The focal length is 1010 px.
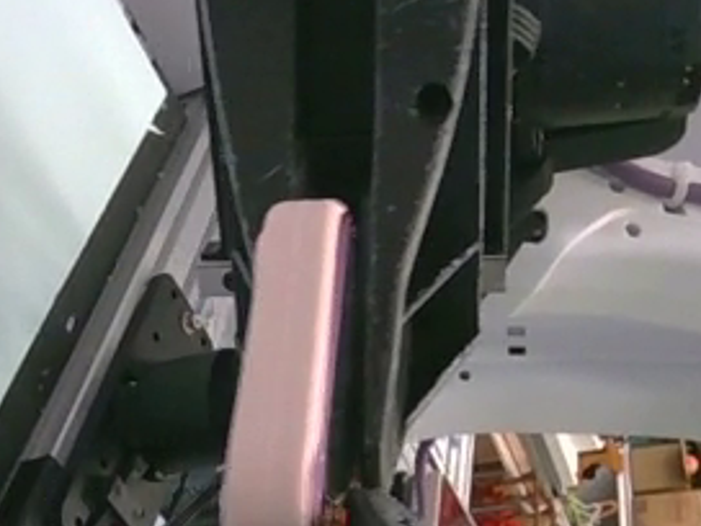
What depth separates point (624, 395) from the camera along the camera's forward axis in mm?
464

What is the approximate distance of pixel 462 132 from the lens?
24.0 centimetres

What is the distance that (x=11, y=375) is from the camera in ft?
1.541

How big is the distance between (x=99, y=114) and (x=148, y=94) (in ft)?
0.230

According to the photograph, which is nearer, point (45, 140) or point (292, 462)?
point (292, 462)

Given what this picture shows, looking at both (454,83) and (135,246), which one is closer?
(454,83)

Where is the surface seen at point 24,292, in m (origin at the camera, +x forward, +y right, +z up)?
(0.495, -0.165, -0.014)

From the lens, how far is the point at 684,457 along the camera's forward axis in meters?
4.383

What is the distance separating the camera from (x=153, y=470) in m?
0.530

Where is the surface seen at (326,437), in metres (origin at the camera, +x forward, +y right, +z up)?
(0.140, -0.004, -0.024)

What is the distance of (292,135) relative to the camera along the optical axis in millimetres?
219

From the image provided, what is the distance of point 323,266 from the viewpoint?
158 mm

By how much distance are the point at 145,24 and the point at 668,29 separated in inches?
20.08

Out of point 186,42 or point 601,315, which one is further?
point 186,42

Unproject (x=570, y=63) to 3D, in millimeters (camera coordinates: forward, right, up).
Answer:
(308, 61, 55)

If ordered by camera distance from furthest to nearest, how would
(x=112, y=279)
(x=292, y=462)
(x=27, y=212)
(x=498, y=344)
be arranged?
(x=112, y=279)
(x=27, y=212)
(x=498, y=344)
(x=292, y=462)

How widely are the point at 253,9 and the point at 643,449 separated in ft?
14.630

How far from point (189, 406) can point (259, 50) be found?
1.054 ft

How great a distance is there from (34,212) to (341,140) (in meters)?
0.332

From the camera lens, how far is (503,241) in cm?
26.9

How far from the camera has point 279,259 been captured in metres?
0.159

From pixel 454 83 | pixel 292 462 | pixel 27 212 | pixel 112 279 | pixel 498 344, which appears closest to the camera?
pixel 292 462

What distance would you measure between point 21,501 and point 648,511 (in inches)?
166.98
